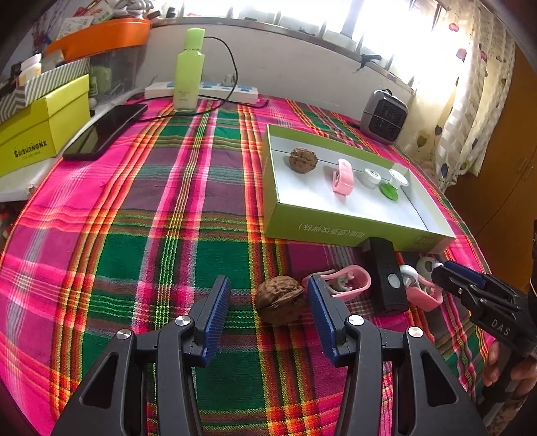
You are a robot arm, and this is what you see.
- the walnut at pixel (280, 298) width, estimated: 3.0cm
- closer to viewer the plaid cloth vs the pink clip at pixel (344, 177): the plaid cloth
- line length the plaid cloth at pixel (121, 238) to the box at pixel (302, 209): 13.5cm
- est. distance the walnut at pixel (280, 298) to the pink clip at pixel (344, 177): 15.4cm
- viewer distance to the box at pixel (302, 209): 13.7cm
